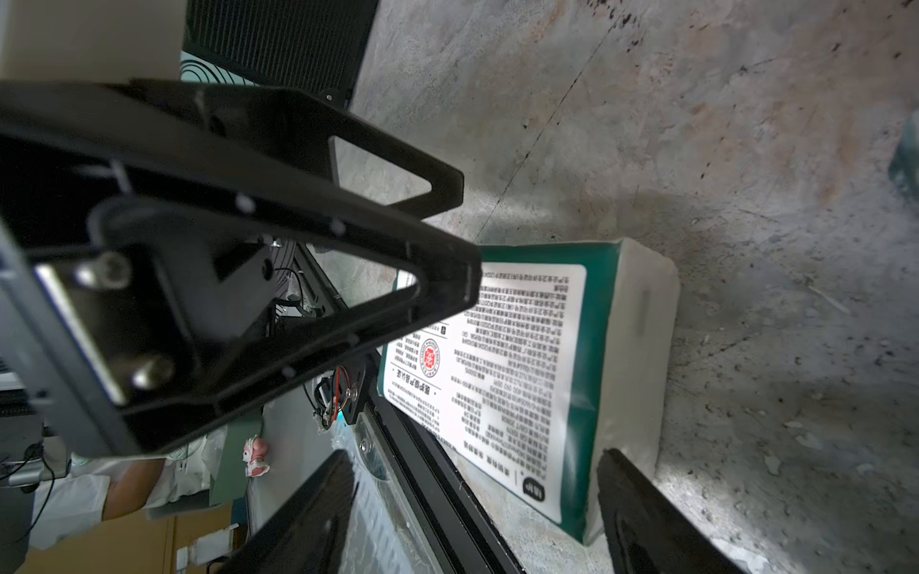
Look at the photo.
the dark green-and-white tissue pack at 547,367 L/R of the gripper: right
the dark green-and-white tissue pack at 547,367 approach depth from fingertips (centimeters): 2.9
